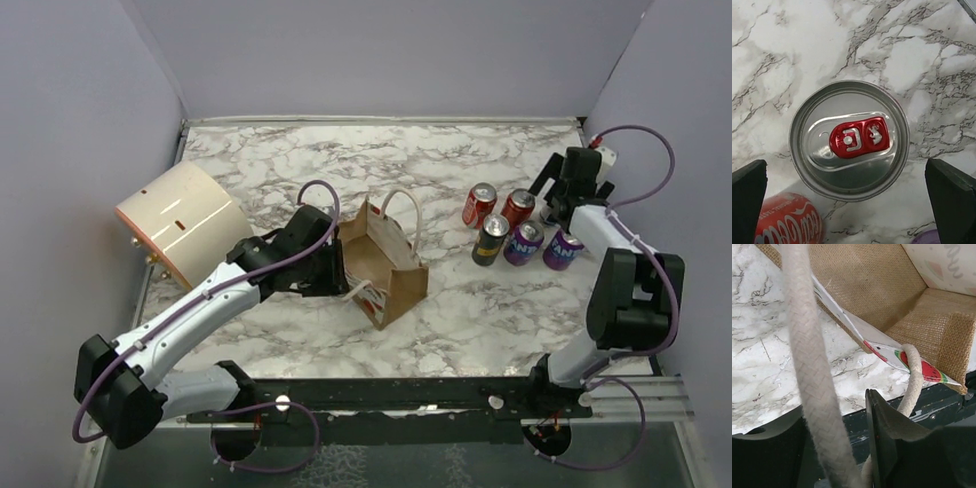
<question>side-to-side offset of the red-tabbed can @ [849, 138] from fingertips</question>
<answer>0.3 cm to the right</answer>
<question>Depth of the red-tabbed can @ [849, 138] from the viewer?
Options: 3.3 cm | 11.1 cm | 20.3 cm | 6.1 cm</question>
<answer>11.1 cm</answer>
